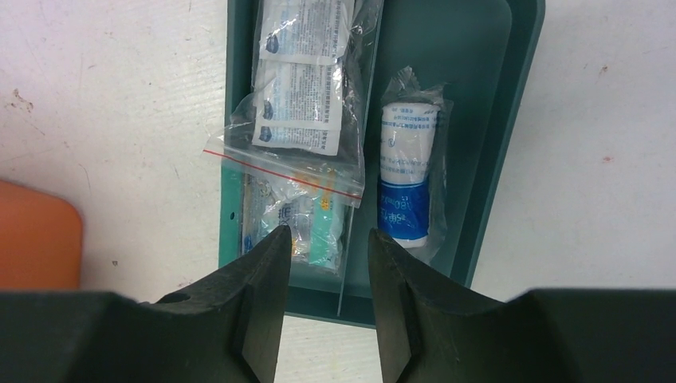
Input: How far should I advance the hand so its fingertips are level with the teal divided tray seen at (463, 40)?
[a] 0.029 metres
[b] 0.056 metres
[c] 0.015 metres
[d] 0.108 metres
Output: d
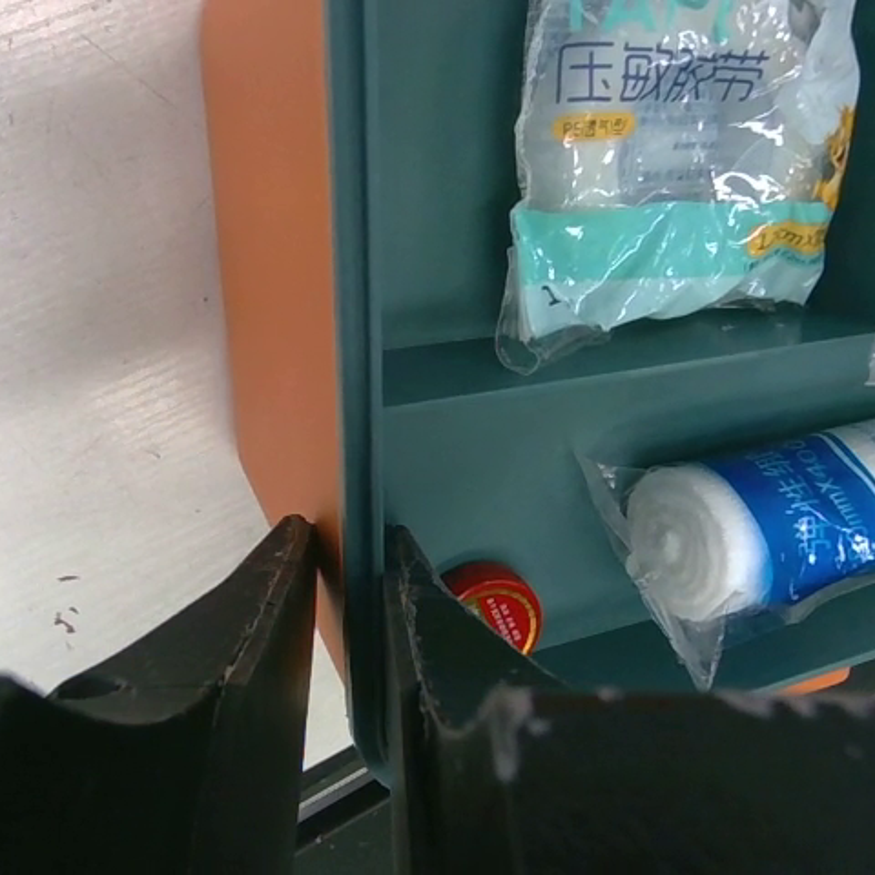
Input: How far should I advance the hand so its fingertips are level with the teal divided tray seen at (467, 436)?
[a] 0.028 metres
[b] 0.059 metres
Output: a
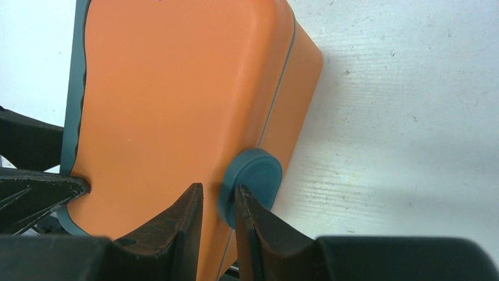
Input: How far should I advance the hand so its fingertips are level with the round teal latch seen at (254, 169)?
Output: 0.009 metres
